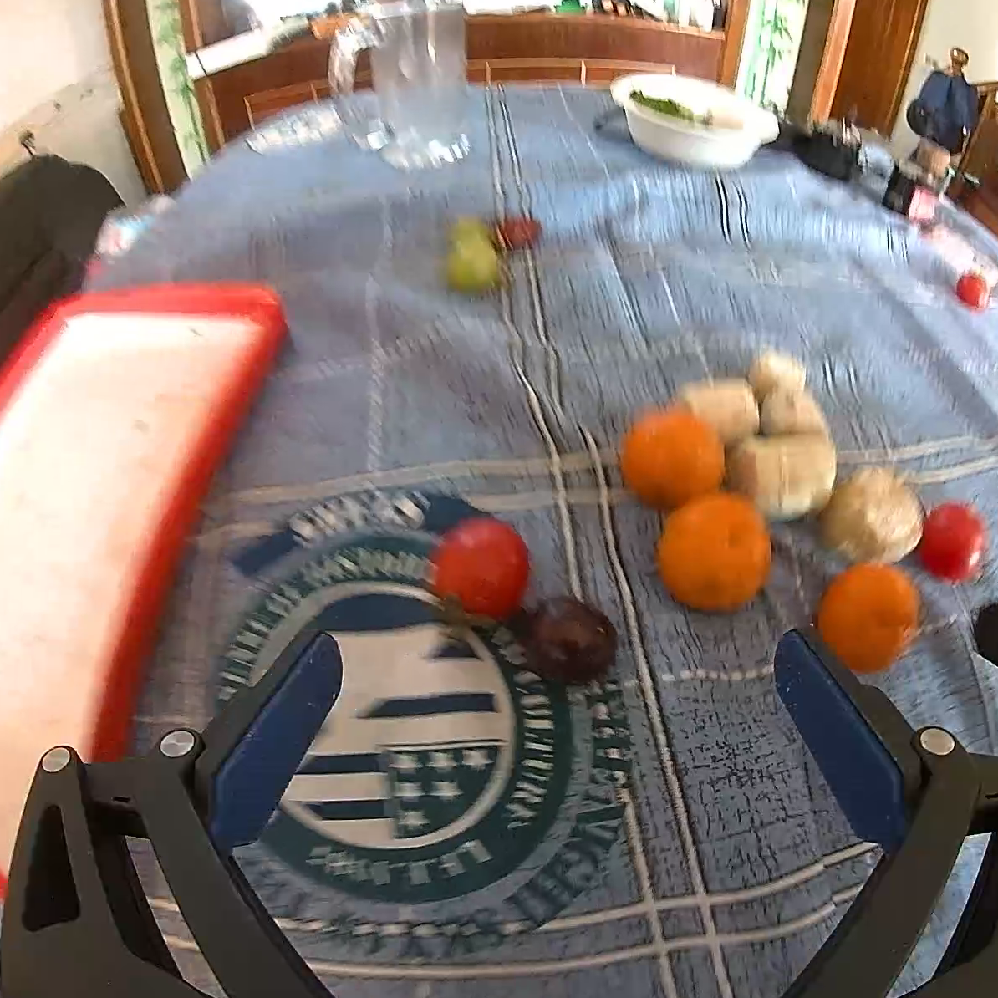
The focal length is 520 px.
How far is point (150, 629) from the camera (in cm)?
13.4
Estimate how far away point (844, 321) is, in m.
0.262
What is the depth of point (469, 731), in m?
0.137
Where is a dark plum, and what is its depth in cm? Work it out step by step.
Location: (567, 638)
Opposite edges: (524, 629), (615, 652)
Span in pixels = √((615 - 524)² + (652 - 629)²) = 94 px
Real span ≈ 2.6 cm
Distance from the camera = focal length · real span / span in pixels = 520 · 2.6 / 94 = 14.4 cm
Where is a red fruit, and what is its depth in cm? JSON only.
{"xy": [520, 233], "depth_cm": 26.9}
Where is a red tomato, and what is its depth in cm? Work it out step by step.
Location: (481, 567)
Opposite edges: (435, 547), (529, 587)
Span in pixels = √((529 - 435)² + (587 - 547)²) = 102 px
Real span ≈ 3.0 cm
Distance from the camera = focal length · real span / span in pixels = 520 · 3.0 / 102 = 15.3 cm
